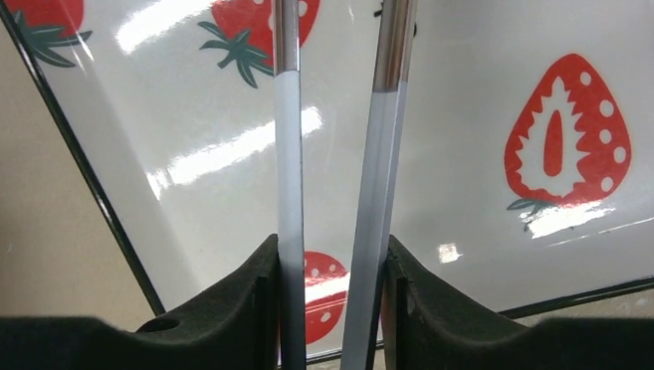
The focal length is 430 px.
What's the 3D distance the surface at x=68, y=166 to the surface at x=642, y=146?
roughly 26.6 cm

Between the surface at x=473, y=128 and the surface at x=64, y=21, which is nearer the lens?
the surface at x=473, y=128

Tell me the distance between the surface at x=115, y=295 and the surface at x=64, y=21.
roughly 14.6 cm

